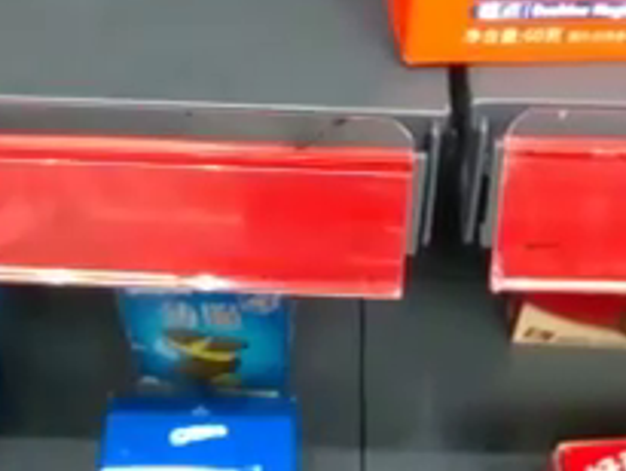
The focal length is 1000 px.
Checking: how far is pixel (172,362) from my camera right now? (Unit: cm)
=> Close to 59.9 centimetres.
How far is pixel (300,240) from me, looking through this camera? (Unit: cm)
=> Somewhere near 24.1 centimetres.
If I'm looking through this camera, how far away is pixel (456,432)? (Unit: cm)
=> That's 63.2 centimetres.
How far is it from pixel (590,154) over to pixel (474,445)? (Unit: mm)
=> Somewhere around 431 millimetres.
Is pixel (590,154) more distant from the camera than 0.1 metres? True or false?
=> true
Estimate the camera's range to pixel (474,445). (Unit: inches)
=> Somewhere near 24.7 inches.
